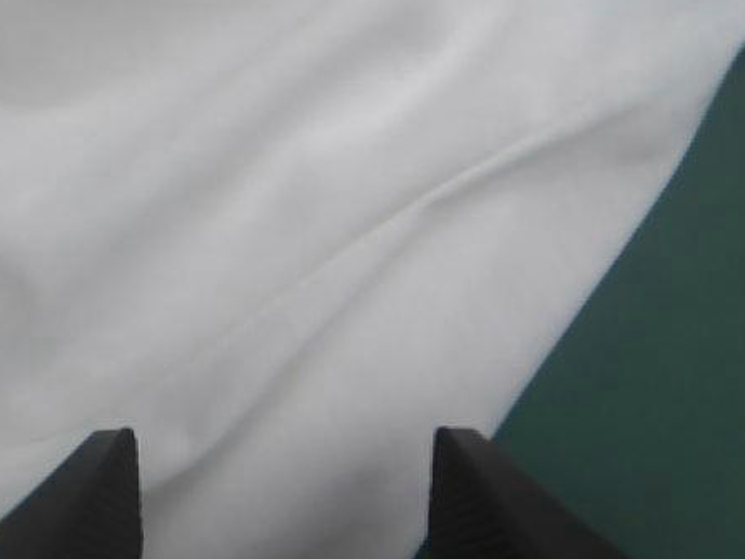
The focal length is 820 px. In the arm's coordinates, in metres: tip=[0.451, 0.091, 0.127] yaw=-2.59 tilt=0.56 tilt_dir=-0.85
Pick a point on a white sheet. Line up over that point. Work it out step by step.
White sheet: pixel (258, 189)
Where the gripper would land: (294, 476)
Offset right in the image ~ -0.009 m
Offset up in the image ~ 0.058 m
Image right, in the arm's axes = (cos(yaw), sin(yaw)) = (cos(-2.59), sin(-2.59)) = (-0.852, -0.524)
Image up, in the arm's axes = (-sin(yaw), cos(yaw)) = (0.524, -0.852)
Move = offset right * image right + offset up * image up = -0.009 * (-0.852, -0.524) + 0.058 * (0.524, -0.852) = (0.038, -0.045) m
Target = tip + move = (0.451, 0.091) + (0.038, -0.045) = (0.489, 0.046) m
Length of the move = sqrt(0.038**2 + (-0.045)**2) = 0.059 m
Lined up before the move (within 0.02 m)? 0.059 >= 0.02, so no
